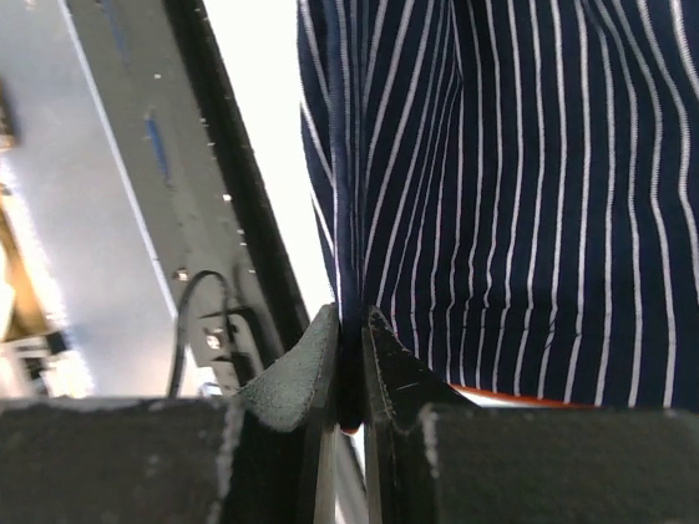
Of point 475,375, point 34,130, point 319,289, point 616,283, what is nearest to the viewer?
point 616,283

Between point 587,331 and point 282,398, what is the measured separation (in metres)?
0.120

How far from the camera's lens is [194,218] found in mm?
311

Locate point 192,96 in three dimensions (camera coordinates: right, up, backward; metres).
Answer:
(-0.089, 0.094, -0.276)

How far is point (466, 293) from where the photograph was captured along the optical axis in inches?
7.00

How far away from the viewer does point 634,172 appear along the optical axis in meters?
0.145

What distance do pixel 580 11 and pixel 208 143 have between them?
0.666 feet

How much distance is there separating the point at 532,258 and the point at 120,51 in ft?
0.966

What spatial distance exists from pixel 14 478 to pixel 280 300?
0.260 meters

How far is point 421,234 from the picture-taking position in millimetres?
180

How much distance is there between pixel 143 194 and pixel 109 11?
0.120 meters

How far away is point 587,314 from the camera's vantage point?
0.518 feet

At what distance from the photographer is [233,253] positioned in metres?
0.293

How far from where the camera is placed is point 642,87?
0.449 ft

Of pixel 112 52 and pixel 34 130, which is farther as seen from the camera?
pixel 34 130

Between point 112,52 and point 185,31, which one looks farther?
point 112,52

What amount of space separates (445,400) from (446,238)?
0.109 meters

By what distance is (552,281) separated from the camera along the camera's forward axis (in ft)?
0.529

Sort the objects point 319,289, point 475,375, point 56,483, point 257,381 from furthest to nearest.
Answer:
point 319,289, point 475,375, point 257,381, point 56,483

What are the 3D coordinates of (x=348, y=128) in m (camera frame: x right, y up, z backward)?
(0.000, 0.033, -0.120)

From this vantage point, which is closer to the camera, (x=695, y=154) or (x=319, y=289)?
(x=695, y=154)

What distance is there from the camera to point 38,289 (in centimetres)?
72.3

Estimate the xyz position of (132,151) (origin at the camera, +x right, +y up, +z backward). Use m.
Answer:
(-0.153, 0.078, -0.344)
